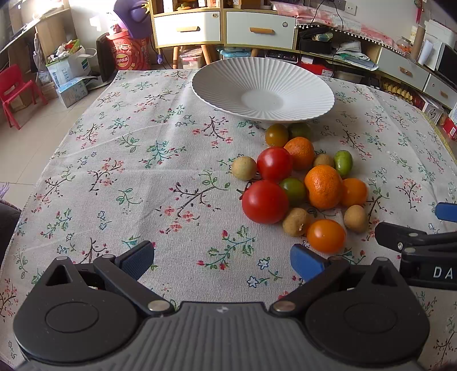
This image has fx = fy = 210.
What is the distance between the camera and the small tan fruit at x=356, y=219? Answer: 17.0 centimeters
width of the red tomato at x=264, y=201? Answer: 3.9 centimeters
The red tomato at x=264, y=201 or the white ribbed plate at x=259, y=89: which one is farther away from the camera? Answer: the white ribbed plate
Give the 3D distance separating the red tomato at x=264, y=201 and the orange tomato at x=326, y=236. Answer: 6.1 centimeters
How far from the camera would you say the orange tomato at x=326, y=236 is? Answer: 16.0 centimeters
